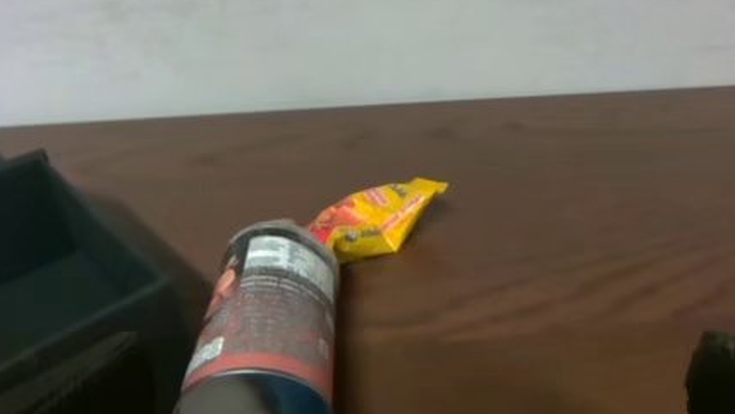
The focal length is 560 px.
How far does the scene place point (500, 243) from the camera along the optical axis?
39.5 cm

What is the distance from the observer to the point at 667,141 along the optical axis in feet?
1.645

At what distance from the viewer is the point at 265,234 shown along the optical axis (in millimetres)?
300

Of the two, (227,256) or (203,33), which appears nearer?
(227,256)

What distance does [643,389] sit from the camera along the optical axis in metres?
0.286

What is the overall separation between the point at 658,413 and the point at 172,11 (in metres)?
0.521

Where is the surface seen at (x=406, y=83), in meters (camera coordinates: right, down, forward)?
(0.042, -0.133, 0.589)

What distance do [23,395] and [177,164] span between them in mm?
466

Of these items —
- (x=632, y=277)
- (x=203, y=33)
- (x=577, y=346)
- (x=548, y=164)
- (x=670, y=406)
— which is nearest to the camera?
(x=670, y=406)

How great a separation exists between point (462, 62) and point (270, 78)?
0.664 feet

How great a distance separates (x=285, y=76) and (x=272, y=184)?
0.513ft

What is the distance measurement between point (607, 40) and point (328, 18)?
0.294 meters

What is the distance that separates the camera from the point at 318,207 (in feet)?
1.470

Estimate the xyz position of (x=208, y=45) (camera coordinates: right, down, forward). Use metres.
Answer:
(-0.158, -0.163, 0.564)

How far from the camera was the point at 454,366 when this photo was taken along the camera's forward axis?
1.009 feet

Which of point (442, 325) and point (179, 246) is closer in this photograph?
point (442, 325)

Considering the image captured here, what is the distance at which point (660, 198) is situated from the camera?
0.427 metres

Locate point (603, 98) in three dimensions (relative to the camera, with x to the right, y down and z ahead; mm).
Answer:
(262, -120, 591)

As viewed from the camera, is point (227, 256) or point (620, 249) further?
point (620, 249)

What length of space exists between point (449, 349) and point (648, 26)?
0.439 meters

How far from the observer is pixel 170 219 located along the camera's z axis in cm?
44.4

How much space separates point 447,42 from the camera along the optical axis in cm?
56.4

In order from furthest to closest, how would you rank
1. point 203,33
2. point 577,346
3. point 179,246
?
1. point 203,33
2. point 179,246
3. point 577,346
